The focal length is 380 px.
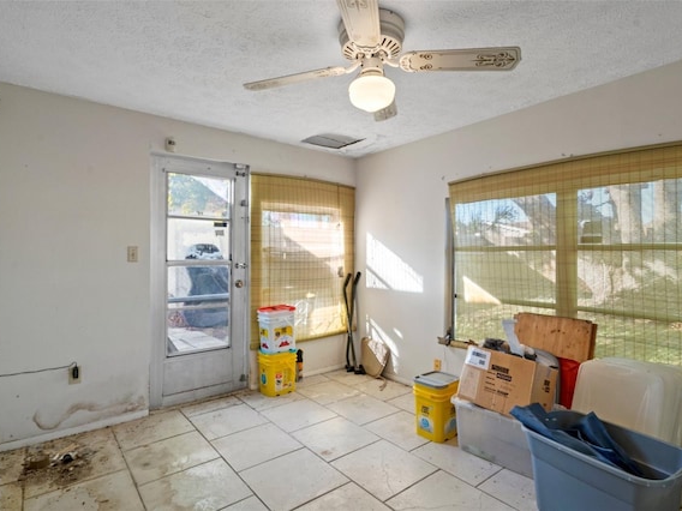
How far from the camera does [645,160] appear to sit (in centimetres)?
237

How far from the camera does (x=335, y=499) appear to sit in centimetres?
213

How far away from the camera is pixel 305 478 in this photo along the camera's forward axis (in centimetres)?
234

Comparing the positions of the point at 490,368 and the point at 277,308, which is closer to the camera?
the point at 490,368

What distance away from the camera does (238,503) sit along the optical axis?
2.10 m

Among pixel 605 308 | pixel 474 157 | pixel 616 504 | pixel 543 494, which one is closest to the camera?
pixel 616 504

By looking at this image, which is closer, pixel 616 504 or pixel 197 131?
pixel 616 504

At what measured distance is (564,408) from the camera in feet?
7.95

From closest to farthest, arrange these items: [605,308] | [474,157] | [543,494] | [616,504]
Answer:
[616,504] → [543,494] → [605,308] → [474,157]

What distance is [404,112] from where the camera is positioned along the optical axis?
3088 millimetres

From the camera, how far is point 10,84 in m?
2.67

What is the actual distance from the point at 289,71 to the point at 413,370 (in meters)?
2.97

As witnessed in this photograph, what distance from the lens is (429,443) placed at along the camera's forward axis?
109 inches

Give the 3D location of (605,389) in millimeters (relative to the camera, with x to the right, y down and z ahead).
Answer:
(1559, 788, 2207)

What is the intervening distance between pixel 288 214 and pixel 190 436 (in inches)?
87.8

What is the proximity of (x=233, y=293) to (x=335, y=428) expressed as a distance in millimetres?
1623

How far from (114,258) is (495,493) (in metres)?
3.17

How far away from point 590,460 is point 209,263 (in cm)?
320

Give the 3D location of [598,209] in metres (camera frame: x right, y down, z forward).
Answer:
(1.77, -0.32, 2.58)

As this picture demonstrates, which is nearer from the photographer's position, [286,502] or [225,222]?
[286,502]

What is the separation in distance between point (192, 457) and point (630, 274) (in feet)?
10.3

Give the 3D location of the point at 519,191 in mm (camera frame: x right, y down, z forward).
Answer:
(1429, -515, 3014)

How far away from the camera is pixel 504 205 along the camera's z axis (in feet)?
10.2
